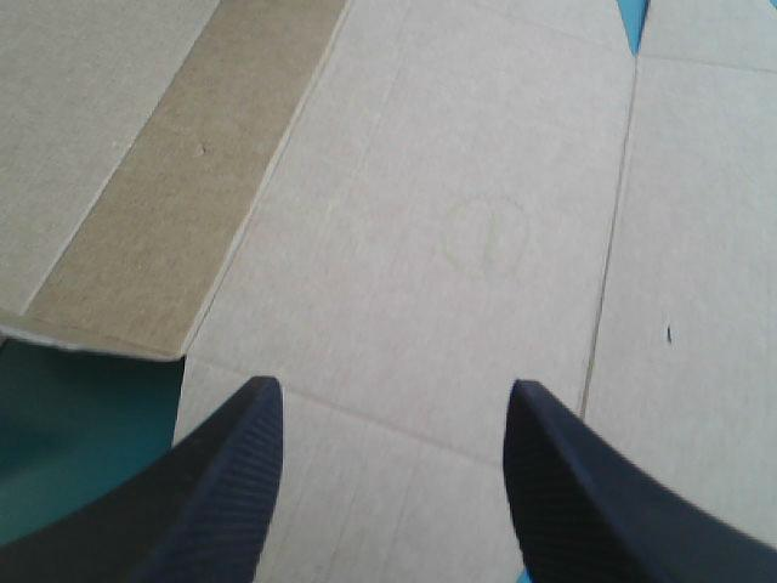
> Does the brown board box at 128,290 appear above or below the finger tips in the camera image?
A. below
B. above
B. above
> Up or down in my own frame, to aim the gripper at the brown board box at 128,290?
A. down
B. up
A. down
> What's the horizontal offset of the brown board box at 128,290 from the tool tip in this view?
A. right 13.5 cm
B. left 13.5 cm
B. left 13.5 cm
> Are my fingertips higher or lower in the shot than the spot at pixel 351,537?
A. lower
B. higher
B. higher
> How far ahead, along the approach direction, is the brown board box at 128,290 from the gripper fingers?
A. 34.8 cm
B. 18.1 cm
B. 18.1 cm
